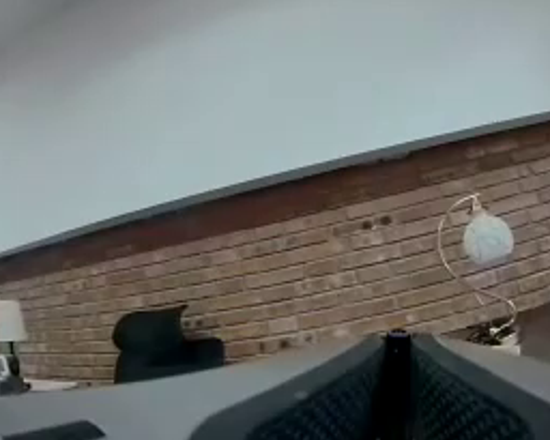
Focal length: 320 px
The surface at (389, 35) and the surface at (194, 209) sit about 1.1 meters from each other.
Seen from the camera, of the surface at (389, 35) and the surface at (194, 209) the further one is the surface at (194, 209).
The direct distance between the surface at (177, 204) and the surface at (185, 136) works out to 0.3 meters.
